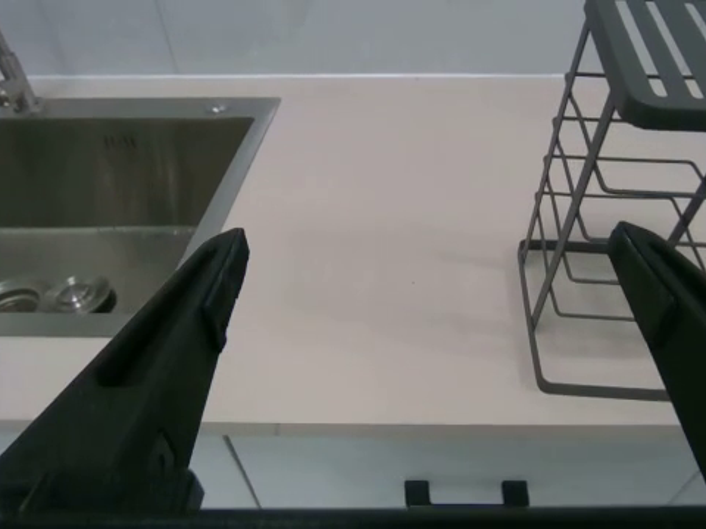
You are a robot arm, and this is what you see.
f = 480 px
Judging by eye, the sink at pixel (x=75, y=191) is 71.6 cm from the camera.
The depth at the surface at (x=171, y=37) is 72.7 cm.
The distance from the camera to the surface at (x=428, y=328) comes out to 36.4 cm.
In this photo, of the surface at (x=36, y=131) and the surface at (x=414, y=382), the one closer to the camera is the surface at (x=414, y=382).
